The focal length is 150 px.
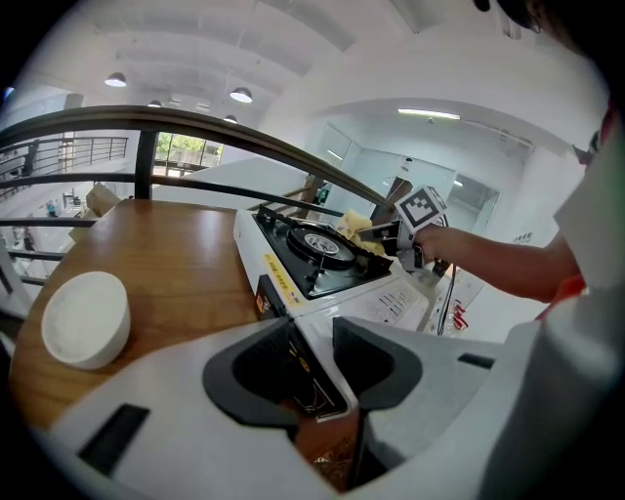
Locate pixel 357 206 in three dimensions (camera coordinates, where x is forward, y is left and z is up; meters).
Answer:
(3.529, -1.205, 1.023)

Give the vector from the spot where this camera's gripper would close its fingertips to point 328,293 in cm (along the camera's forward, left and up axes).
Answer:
(4.0, -1.2, 0.5)

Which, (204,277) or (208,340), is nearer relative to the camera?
(208,340)

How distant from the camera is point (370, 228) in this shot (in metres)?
0.311

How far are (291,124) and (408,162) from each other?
358.1 cm

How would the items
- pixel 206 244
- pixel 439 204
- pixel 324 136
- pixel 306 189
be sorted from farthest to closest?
pixel 324 136
pixel 306 189
pixel 206 244
pixel 439 204

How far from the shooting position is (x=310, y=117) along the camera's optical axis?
9.236 ft

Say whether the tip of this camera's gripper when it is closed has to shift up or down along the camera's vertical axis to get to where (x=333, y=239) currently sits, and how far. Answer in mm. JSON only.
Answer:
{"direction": "up", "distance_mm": 69}

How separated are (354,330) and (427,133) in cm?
406.9

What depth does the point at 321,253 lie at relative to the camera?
21.4 cm

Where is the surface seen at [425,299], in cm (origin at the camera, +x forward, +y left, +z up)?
(21.3, -20.3, -9.2)

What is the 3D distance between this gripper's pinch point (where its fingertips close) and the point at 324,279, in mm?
65

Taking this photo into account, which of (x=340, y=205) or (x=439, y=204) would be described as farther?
(x=340, y=205)

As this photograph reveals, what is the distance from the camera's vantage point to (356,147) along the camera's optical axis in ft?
11.848

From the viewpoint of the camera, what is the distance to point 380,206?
114.6 cm

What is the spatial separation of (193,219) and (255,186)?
1.974 metres

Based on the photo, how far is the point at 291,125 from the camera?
319.9 centimetres

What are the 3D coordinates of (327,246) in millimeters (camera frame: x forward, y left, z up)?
(268, -33, 1)

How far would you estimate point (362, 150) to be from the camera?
3655 millimetres

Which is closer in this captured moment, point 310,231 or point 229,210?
point 310,231

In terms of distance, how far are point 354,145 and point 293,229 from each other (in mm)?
4479

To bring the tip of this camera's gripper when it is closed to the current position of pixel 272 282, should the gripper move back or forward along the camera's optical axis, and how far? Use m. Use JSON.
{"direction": "forward", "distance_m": 0.029}

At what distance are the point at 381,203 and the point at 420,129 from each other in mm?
3070

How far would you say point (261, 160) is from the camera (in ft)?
6.329

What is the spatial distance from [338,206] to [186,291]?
4.135 m

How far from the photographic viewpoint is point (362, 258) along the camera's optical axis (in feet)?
0.891

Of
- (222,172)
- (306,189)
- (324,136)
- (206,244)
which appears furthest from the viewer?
(324,136)
